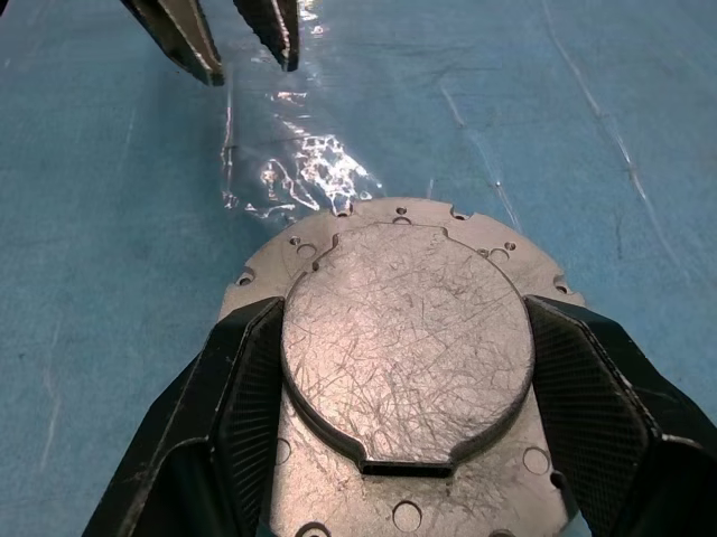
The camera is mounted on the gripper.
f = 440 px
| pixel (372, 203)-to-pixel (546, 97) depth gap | 3.1 in |
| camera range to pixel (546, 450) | 3.2 in |
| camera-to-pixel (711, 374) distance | 5.2 in |
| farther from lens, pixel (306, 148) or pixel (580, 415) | pixel (306, 148) |
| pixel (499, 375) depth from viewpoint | 3.3 in |
